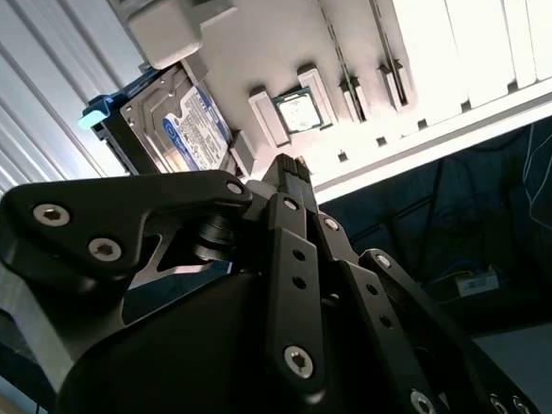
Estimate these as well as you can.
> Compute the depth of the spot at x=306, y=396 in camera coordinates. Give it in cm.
6.3 centimetres
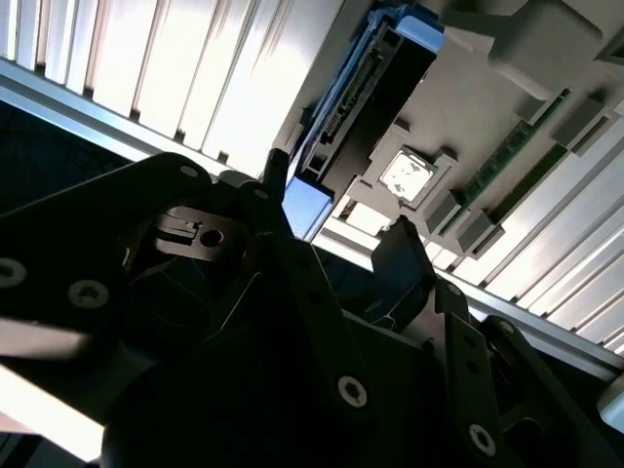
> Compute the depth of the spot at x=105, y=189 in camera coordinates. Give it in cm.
8.5 centimetres
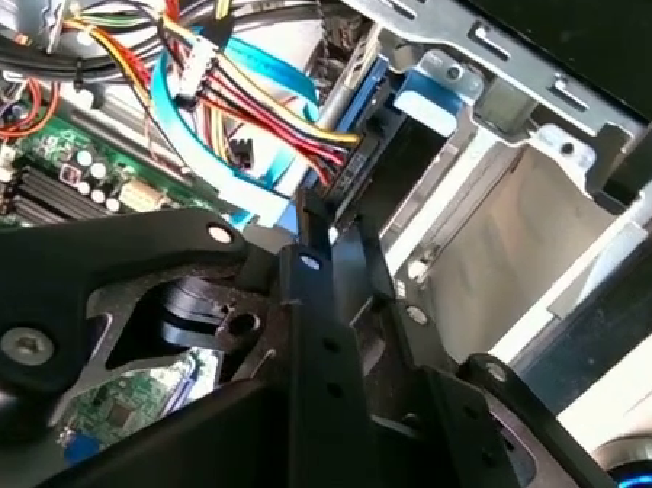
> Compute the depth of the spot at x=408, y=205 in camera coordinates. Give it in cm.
16.9 centimetres
